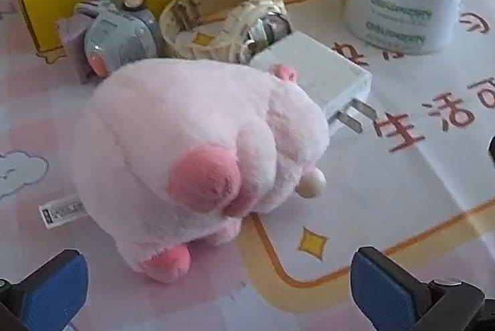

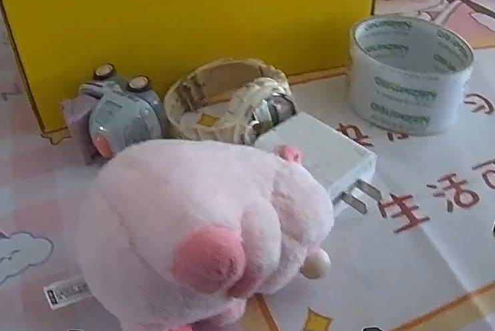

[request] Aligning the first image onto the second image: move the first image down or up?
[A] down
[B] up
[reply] [A] down
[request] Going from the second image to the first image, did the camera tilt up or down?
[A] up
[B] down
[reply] [B] down
